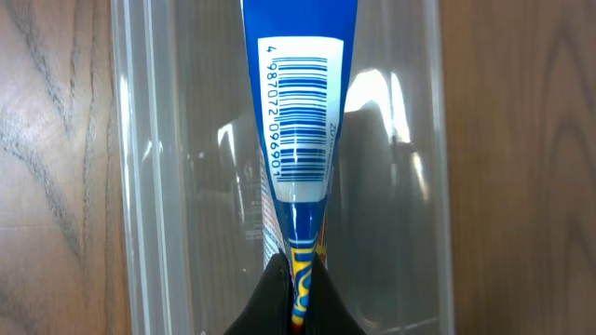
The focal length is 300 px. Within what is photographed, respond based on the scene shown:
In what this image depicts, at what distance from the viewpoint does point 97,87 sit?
7.37 inches

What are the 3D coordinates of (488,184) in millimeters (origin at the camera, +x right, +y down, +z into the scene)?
(175, 17, 272)

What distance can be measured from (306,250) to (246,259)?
0.155m

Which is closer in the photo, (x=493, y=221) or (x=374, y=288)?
(x=374, y=288)

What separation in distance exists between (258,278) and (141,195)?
0.319 feet

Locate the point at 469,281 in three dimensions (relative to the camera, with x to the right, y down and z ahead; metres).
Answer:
(0.155, 0.103, 0.267)

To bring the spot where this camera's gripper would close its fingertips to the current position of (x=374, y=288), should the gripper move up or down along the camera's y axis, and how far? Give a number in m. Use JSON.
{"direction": "down", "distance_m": 0.062}

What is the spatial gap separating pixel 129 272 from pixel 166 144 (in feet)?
0.278

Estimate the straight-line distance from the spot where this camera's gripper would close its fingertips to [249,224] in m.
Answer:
0.122

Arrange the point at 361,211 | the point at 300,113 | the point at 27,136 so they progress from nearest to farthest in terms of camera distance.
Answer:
the point at 300,113 < the point at 27,136 < the point at 361,211

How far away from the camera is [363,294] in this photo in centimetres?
23.8

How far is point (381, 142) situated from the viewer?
24.2 centimetres

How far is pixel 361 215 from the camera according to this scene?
0.237 meters

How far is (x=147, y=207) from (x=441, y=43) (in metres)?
0.266

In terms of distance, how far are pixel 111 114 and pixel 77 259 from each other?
9.2cm

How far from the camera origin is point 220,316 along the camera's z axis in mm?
207

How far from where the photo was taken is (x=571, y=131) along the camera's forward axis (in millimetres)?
301

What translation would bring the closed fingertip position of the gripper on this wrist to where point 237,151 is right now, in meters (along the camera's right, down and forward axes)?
(-0.040, -0.045, 0.116)

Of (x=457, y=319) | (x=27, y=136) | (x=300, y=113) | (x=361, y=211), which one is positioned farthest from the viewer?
(x=457, y=319)

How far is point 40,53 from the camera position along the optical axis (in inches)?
7.05

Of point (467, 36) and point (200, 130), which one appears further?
point (467, 36)

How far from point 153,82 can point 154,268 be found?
0.121m

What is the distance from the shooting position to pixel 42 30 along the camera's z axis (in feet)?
0.589

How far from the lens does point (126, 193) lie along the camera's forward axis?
19.1 centimetres

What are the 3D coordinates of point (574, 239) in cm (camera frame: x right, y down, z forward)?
(28.1, 7.4, 30.2)

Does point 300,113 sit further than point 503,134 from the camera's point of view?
No

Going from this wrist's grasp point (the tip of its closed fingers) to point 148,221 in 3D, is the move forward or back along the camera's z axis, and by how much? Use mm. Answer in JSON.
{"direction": "forward", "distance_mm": 100}
